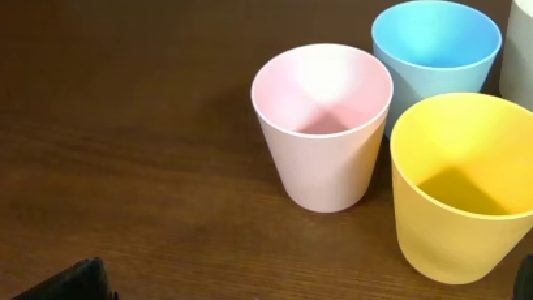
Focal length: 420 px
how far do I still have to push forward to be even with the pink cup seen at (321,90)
18.0 cm

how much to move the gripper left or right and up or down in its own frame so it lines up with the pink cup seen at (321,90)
0.2 cm right / 2.4 cm down

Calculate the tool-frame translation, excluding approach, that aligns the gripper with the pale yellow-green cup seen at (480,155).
8.9 cm right / 4.3 cm down

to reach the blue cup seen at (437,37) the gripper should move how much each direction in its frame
8.2 cm right / 0.0 cm up / 22.1 cm forward

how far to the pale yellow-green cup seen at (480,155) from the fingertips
16.5 cm

